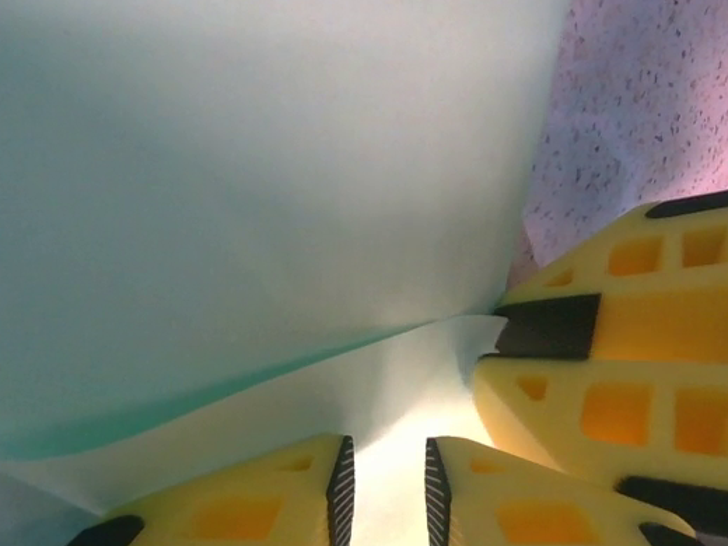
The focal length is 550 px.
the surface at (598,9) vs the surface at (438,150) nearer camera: The surface at (438,150).
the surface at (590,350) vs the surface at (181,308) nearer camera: The surface at (181,308).
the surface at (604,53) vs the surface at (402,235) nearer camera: The surface at (402,235).
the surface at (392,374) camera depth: 97 millimetres.
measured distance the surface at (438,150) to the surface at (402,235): 15 millimetres.
